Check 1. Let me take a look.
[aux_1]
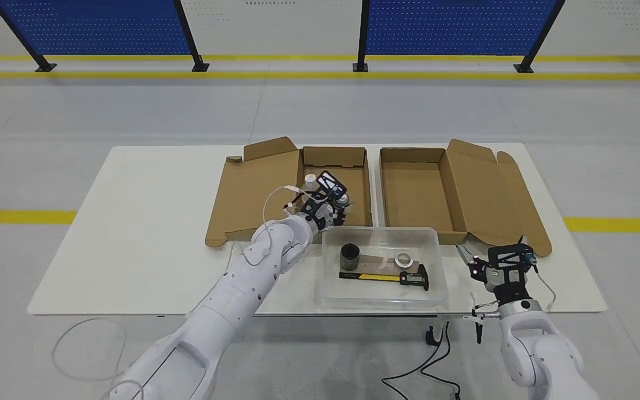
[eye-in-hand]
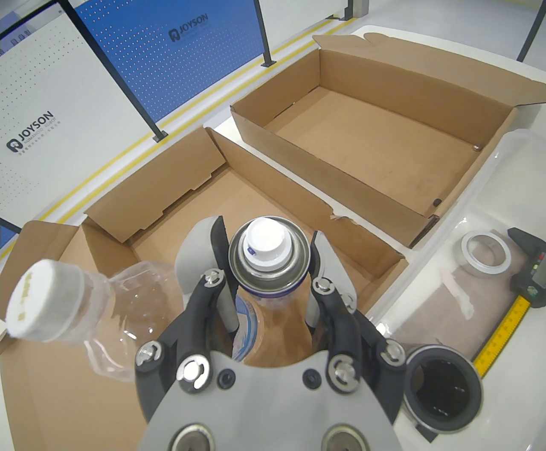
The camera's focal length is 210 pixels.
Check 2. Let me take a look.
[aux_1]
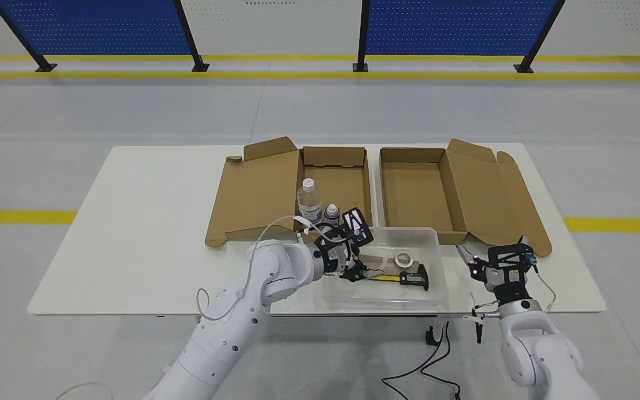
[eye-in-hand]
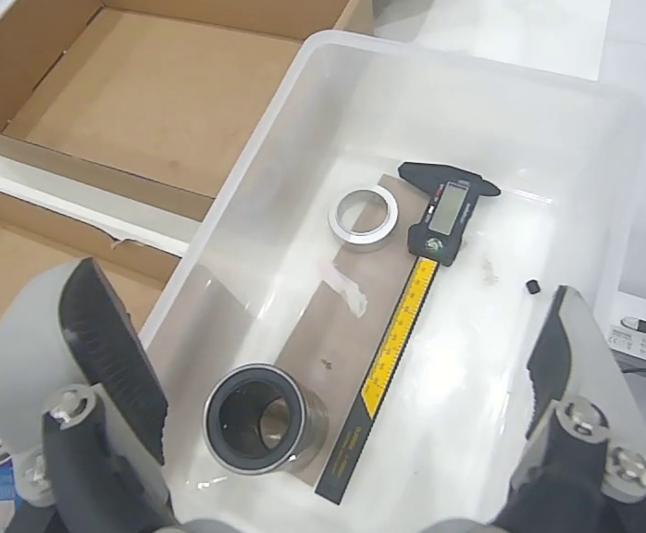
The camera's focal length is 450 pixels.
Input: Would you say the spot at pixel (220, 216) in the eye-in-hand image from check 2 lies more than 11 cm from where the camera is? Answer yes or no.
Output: Yes.
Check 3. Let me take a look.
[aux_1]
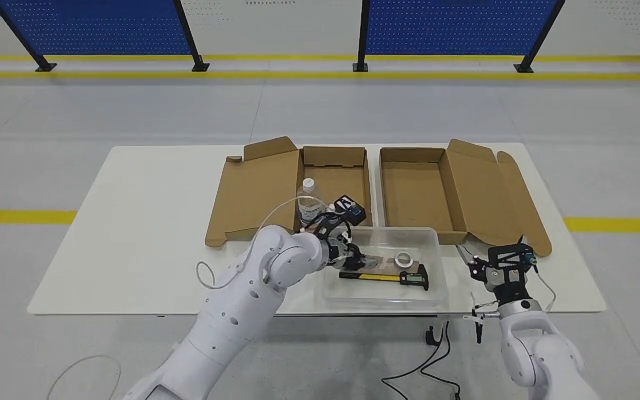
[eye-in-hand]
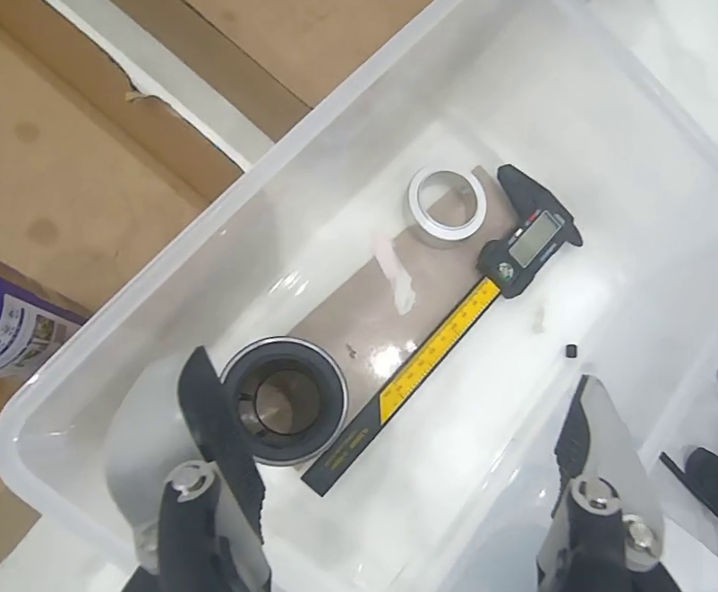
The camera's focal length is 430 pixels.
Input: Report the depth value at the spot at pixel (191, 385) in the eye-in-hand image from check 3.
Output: It's about 11.2 cm away.
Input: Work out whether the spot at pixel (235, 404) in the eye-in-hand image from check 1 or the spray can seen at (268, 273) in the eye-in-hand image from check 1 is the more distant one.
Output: The spray can seen at (268, 273) in the eye-in-hand image from check 1.
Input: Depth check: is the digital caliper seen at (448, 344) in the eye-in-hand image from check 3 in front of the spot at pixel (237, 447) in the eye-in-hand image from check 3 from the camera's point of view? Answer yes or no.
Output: No.
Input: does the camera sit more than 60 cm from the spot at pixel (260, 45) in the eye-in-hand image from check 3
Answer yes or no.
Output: No.
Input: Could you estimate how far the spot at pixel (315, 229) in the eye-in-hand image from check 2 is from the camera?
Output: The camera is 32.7 cm from the spot at pixel (315, 229) in the eye-in-hand image from check 2.
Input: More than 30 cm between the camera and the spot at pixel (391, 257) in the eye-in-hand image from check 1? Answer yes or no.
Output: No.
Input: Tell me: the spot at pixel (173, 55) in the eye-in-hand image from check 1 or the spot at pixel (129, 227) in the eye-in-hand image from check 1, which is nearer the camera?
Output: The spot at pixel (129, 227) in the eye-in-hand image from check 1 is closest.
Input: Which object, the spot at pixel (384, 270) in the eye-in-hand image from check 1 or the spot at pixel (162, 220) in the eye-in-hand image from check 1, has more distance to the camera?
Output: The spot at pixel (162, 220) in the eye-in-hand image from check 1 is deeper.
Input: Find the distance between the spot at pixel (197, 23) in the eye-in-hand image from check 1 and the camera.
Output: 161.5 cm or so.
